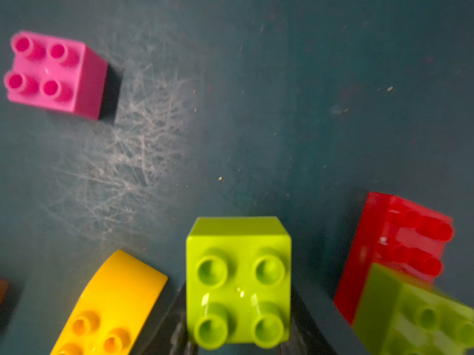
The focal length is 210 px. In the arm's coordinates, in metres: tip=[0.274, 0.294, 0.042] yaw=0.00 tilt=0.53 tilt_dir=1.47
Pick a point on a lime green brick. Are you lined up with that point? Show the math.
Lime green brick: at (238, 283)
Spot straight below the gripper: (232, 284)
Gap right in the image ≈ 0.000 m
Gap up in the image ≈ 0.014 m
Image right, in the arm's axes = (cos(yaw), sin(yaw)) = (cos(0.00), sin(0.00)) = (1.000, 0.000)
Image up, in the arm's axes = (-sin(yaw), cos(yaw)) = (0.000, 1.000)
Move = gap right · image right + gap up · image up = 0.000 · (1.000, 0.000) + 0.014 · (0.000, 1.000) = (0.000, 0.014) m
New position = tip + move = (0.274, 0.294) + (0.000, 0.014) = (0.274, 0.308) m
Length of the move = √(0.000² + 0.014²) = 0.014 m
Lined up (within 0.02 m)? 0.014 < 0.02, so yes
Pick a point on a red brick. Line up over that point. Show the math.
Red brick: at (397, 240)
Spot straight below the gripper: (232, 284)
Gap right in the image ≈ 0.080 m
Gap up in the image ≈ 0.018 m
Image right, in the arm's axes = (cos(yaw), sin(yaw)) = (cos(0.00), sin(0.00)) = (1.000, 0.000)
Image up, in the arm's axes = (-sin(yaw), cos(yaw)) = (0.000, 1.000)
Move = gap right · image right + gap up · image up = 0.080 · (1.000, 0.000) + 0.018 · (0.000, 1.000) = (0.080, 0.018) m
New position = tip + move = (0.274, 0.294) + (0.080, 0.018) = (0.354, 0.312) m
Length of the move = √(0.080² + 0.018²) = 0.082 m
Lined up to begin with (within 0.02 m)? 0.082 ≥ 0.02, so no
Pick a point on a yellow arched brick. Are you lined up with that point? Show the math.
Yellow arched brick: at (118, 301)
Spot straight below the gripper: (232, 284)
Gap right in the image ≈ -0.055 m
Gap up in the image ≈ -0.011 m
Image right, in the arm's axes = (cos(yaw), sin(yaw)) = (cos(0.00), sin(0.00)) = (1.000, 0.000)
Image up, in the arm's axes = (-sin(yaw), cos(yaw)) = (0.000, 1.000)
Move = gap right · image right + gap up · image up = -0.055 · (1.000, 0.000) + (-0.011) · (0.000, 1.000) = (-0.055, -0.011) m
New position = tip + move = (0.274, 0.294) + (-0.055, -0.011) = (0.219, 0.283) m
Length of the move = √((-0.055)² + (-0.011)²) = 0.056 m
Lined up (within 0.02 m)? 0.056 ≥ 0.02, so no
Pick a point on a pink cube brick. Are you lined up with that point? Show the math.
Pink cube brick: at (54, 73)
Spot straight below the gripper: (232, 284)
Gap right in the image ≈ -0.088 m
Gap up in the image ≈ 0.091 m
Image right, in the arm's axes = (cos(yaw), sin(yaw)) = (cos(0.00), sin(0.00)) = (1.000, 0.000)
Image up, in the arm's axes = (-sin(yaw), cos(yaw)) = (0.000, 1.000)
Move = gap right · image right + gap up · image up = -0.088 · (1.000, 0.000) + 0.091 · (0.000, 1.000) = (-0.088, 0.091) m
New position = tip + move = (0.274, 0.294) + (-0.088, 0.091) = (0.186, 0.385) m
Length of the move = √((-0.088)² + 0.091²) = 0.127 m
Lined up (within 0.02 m)? 0.127 ≥ 0.02, so no
